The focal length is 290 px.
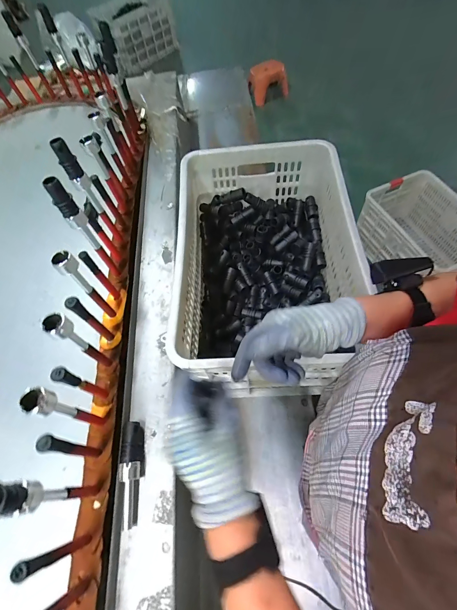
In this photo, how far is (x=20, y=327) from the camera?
68.9 centimetres

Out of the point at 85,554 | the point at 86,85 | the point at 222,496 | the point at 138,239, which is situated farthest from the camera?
the point at 86,85

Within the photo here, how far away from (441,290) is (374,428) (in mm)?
221

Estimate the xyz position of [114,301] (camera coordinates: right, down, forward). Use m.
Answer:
(-0.250, -0.008, 0.643)

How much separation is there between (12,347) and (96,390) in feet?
1.020

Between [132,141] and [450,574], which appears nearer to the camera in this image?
[450,574]

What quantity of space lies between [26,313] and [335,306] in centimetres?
70.4

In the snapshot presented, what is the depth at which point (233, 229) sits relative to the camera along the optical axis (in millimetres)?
863

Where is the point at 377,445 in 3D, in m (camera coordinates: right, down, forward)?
(0.121, 0.114, 0.240)

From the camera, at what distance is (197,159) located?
76.6 centimetres

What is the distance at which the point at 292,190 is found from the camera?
880 mm

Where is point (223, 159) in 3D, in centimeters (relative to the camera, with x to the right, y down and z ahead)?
(-1.4, -38.5, 78.0)

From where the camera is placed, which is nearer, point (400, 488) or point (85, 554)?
point (400, 488)

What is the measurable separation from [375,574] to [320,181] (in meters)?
0.870

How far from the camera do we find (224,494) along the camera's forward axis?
0.284m

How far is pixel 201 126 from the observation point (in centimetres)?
161.4

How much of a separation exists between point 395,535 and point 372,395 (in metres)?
0.107

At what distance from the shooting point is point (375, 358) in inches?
11.82

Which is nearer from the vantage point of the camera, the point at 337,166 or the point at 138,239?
the point at 337,166

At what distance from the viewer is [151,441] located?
518 mm

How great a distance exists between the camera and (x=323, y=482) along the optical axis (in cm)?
31.3

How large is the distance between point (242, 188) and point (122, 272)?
1.358 feet

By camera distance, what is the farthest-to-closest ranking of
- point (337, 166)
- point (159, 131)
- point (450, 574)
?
point (159, 131), point (337, 166), point (450, 574)
